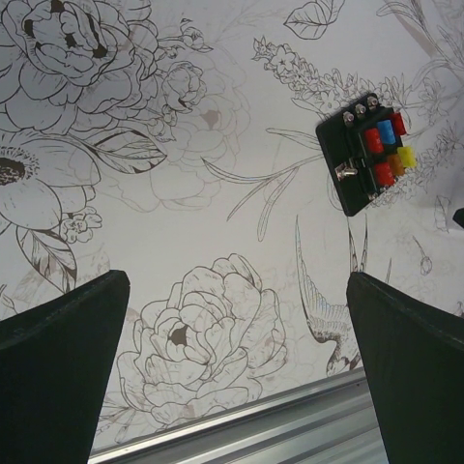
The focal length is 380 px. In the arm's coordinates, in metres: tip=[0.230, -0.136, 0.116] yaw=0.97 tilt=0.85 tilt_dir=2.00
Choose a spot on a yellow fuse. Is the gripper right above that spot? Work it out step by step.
Yellow fuse: at (407, 154)
Going straight down, the gripper lands at: (144, 234)
Gap right in the picture ≈ 0.216 m
Gap up in the picture ≈ 0.053 m
Picture right, in the arm's axes = (cos(yaw), sin(yaw)) = (cos(0.97), sin(0.97)) = (0.565, 0.825)
Picture up, in the arm's axes = (-sin(yaw), cos(yaw)) = (-0.825, 0.565)
Move = gap right × picture right + gap up × picture up = 0.216 × (0.565, 0.825) + 0.053 × (-0.825, 0.565) = (0.078, 0.208) m
New position = tip + move = (0.230, -0.136) + (0.078, 0.208) = (0.308, 0.072) m
Length of the move = √(0.078² + 0.208²) = 0.222 m
Lined up (within 0.02 m)? 0.222 ≥ 0.02, so no
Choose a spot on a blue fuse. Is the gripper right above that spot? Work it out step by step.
Blue fuse: at (388, 135)
Going straight down, the gripper lands at: (144, 234)
Gap right in the picture ≈ 0.189 m
Gap up in the picture ≈ 0.067 m
Picture right, in the arm's axes = (cos(yaw), sin(yaw)) = (cos(0.97), sin(0.97)) = (0.565, 0.825)
Picture up, in the arm's axes = (-sin(yaw), cos(yaw)) = (-0.825, 0.565)
Move = gap right × picture right + gap up × picture up = 0.189 × (0.565, 0.825) + 0.067 × (-0.825, 0.565) = (0.052, 0.194) m
New position = tip + move = (0.230, -0.136) + (0.052, 0.194) = (0.282, 0.058) m
Length of the move = √(0.052² + 0.194²) = 0.201 m
Lined up (within 0.02 m)? 0.201 ≥ 0.02, so no
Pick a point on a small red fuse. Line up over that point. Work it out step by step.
Small red fuse: at (396, 118)
Going straight down, the gripper lands at: (144, 234)
Gap right in the picture ≈ 0.202 m
Gap up in the picture ≈ 0.082 m
Picture right, in the arm's axes = (cos(yaw), sin(yaw)) = (cos(0.97), sin(0.97)) = (0.565, 0.825)
Picture up, in the arm's axes = (-sin(yaw), cos(yaw)) = (-0.825, 0.565)
Move = gap right × picture right + gap up × picture up = 0.202 × (0.565, 0.825) + 0.082 × (-0.825, 0.565) = (0.046, 0.213) m
New position = tip + move = (0.230, -0.136) + (0.046, 0.213) = (0.276, 0.077) m
Length of the move = √(0.046² + 0.213²) = 0.218 m
Lined up to begin with (within 0.02 m)? 0.218 ≥ 0.02, so no
